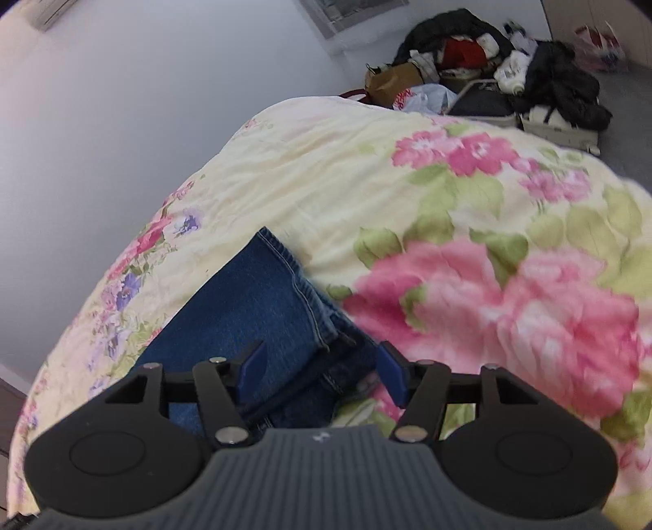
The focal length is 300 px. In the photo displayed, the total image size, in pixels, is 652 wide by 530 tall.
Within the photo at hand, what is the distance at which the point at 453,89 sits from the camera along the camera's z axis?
1.441 m

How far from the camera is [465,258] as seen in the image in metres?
0.195

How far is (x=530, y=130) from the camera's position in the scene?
3.175ft

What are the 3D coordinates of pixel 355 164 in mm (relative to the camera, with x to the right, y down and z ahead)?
(37, -122, 323)

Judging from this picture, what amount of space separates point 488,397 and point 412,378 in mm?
28

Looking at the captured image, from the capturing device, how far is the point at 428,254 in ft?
0.712

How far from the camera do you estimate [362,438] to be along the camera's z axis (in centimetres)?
5.5

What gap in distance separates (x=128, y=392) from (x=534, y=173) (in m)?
0.270

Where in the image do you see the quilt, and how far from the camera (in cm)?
(408, 196), 24.7 cm

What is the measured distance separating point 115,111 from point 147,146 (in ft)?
1.030

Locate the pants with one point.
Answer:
(261, 306)

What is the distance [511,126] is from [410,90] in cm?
66.3

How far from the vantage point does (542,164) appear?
0.606 ft

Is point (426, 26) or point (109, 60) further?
point (426, 26)

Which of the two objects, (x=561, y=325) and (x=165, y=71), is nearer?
(x=561, y=325)

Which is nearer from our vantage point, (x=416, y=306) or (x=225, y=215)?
(x=416, y=306)

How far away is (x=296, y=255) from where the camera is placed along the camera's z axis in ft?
0.981

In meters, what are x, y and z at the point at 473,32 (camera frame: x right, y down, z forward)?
(0.936, -1.503, 1.268)

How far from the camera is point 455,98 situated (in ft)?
4.201
